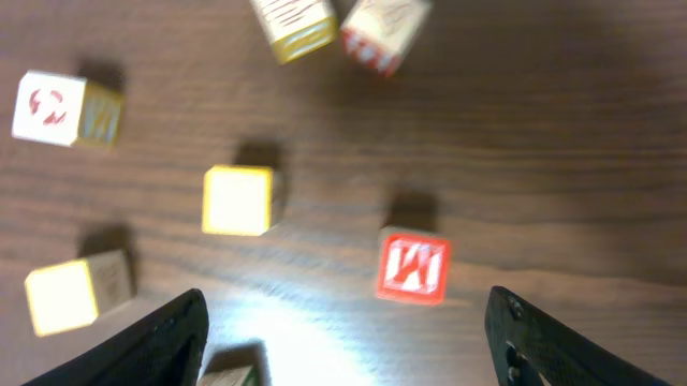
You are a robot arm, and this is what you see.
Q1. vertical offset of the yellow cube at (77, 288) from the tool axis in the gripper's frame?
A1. Go 41 millimetres down.

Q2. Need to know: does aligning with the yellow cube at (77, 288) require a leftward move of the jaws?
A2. yep

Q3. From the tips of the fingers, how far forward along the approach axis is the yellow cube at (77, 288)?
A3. The yellow cube at (77, 288) is 59 millimetres ahead.

